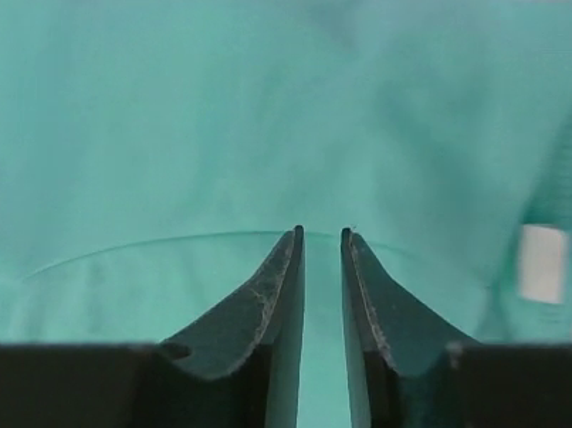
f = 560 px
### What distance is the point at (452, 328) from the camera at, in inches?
3.4 in, roughly.

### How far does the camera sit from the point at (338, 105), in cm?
About 21.6 cm.

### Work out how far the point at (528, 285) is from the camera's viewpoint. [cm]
Around 20.5 cm.

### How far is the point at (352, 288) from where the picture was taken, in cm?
Roughly 11.0 cm from the viewpoint.

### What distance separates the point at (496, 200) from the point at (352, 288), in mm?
Best guess: 119 mm.

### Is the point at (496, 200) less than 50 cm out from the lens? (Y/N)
Y

